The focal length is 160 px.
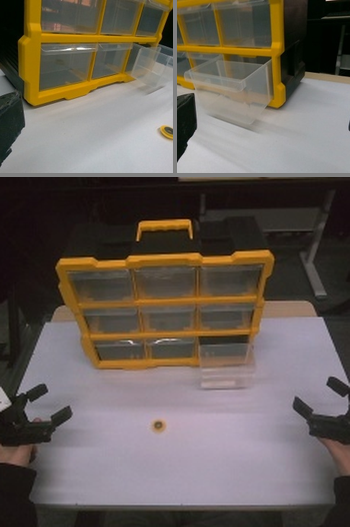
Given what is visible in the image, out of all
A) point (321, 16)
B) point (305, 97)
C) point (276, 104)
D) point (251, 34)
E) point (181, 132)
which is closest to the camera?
point (181, 132)

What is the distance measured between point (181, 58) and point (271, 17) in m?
0.295

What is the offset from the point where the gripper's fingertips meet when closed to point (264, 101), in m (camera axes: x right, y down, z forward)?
(-0.002, 0.020, 0.164)

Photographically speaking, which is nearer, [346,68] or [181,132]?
[181,132]

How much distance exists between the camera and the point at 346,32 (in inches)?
60.31

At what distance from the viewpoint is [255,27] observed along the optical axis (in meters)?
0.268

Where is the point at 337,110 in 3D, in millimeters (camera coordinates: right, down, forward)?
(137, 45, 297)

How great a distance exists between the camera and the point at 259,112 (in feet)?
0.877

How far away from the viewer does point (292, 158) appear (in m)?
0.210

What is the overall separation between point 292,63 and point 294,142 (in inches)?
6.16

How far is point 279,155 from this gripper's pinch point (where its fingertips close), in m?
0.137

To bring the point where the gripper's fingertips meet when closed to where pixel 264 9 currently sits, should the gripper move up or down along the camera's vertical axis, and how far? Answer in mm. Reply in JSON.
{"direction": "up", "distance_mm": 129}

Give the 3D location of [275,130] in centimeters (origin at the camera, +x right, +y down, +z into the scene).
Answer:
(2.0, 7.3, 26.1)

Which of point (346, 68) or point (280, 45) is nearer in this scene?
point (280, 45)

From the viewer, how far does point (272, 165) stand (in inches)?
7.99

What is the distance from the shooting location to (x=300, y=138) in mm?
241

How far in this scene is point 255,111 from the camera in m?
0.254

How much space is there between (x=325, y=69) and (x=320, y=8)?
688mm

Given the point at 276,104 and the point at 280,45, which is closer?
the point at 280,45

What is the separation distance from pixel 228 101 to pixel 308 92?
7.85 inches

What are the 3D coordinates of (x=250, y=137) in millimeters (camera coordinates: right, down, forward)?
(-22, 82, 251)

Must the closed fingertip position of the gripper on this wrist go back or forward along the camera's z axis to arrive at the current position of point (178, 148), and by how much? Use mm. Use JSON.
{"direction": "back", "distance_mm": 41}

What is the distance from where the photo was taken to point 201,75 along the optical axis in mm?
236

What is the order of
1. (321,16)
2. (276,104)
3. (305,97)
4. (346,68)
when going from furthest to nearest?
(346,68)
(321,16)
(305,97)
(276,104)

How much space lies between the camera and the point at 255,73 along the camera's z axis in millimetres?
231

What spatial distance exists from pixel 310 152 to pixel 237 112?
0.396 feet

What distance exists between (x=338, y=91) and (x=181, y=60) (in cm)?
41.0
